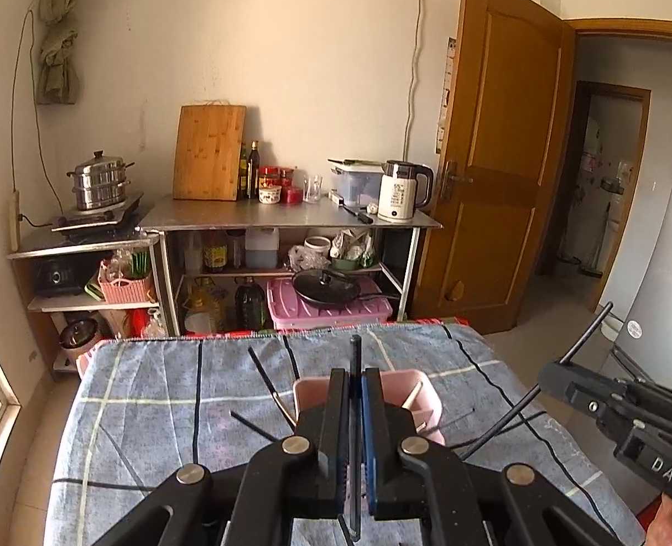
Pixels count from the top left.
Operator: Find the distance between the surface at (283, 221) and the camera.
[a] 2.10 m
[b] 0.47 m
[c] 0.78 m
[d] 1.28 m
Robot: d
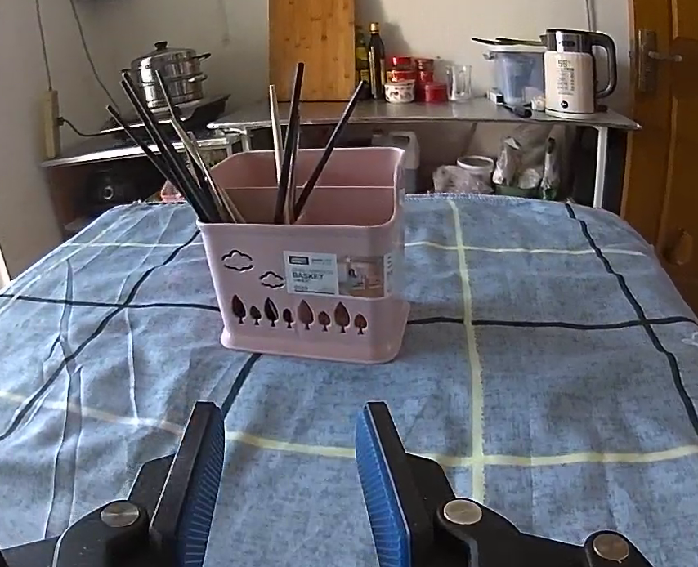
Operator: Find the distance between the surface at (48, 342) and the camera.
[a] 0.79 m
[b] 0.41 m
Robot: b
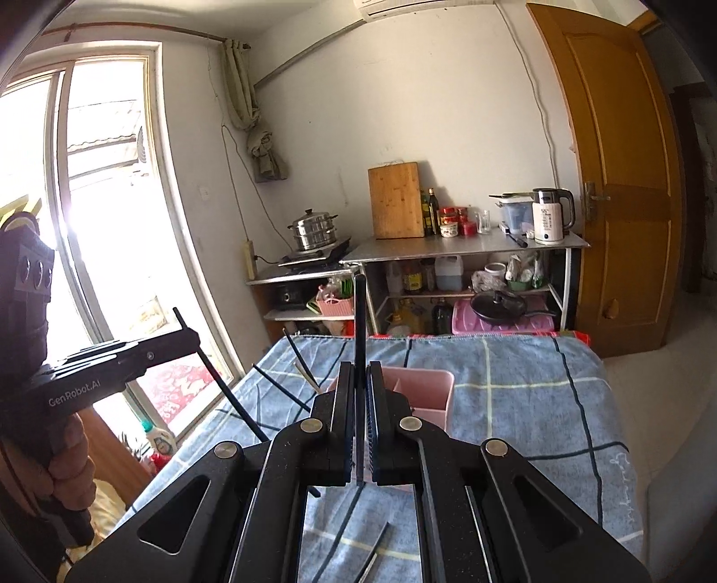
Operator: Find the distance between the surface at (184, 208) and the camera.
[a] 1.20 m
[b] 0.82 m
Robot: a
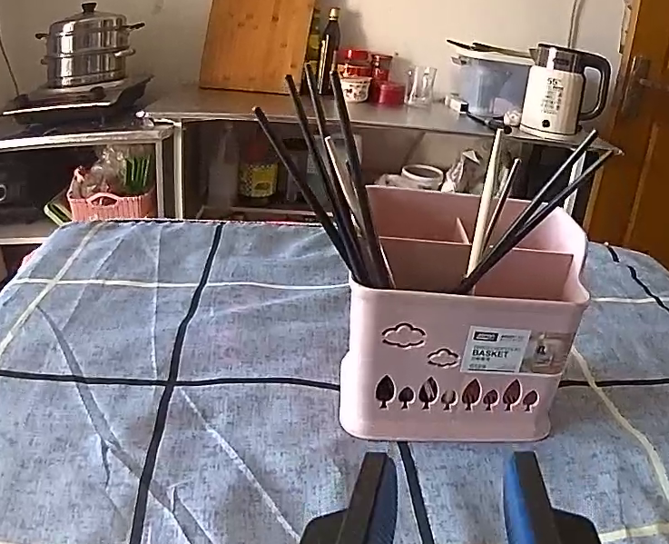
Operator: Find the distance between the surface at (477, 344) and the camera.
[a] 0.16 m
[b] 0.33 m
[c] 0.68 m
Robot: b
